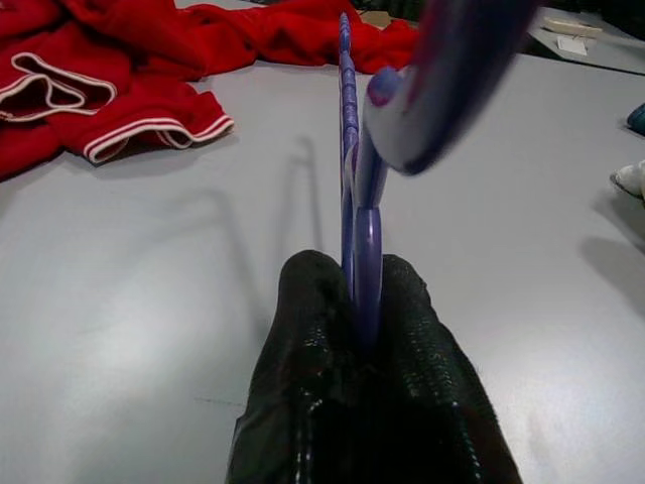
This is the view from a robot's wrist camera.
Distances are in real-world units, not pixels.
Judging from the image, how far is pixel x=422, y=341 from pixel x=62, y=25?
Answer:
400 mm
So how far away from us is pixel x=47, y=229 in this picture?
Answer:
215 mm
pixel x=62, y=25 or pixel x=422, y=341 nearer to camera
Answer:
Pixel x=422, y=341
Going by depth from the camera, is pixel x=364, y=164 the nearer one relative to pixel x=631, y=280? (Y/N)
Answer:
Y
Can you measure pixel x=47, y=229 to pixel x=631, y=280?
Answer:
347 mm
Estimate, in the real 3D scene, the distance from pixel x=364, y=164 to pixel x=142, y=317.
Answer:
153 mm
